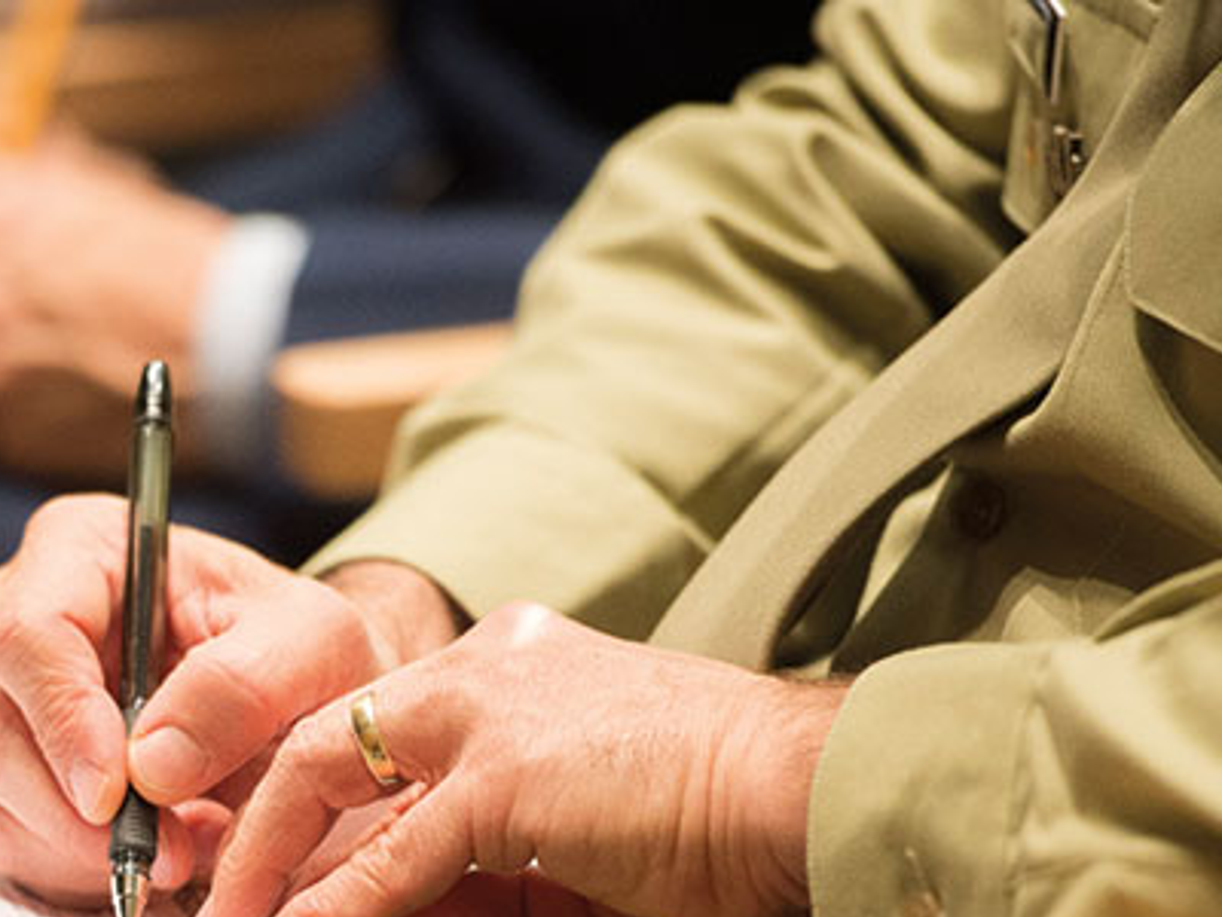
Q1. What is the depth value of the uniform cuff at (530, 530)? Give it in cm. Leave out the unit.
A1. 104.6

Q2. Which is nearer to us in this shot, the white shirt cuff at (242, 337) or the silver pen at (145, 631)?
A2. silver pen

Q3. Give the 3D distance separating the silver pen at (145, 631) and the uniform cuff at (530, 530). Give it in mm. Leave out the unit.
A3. 125

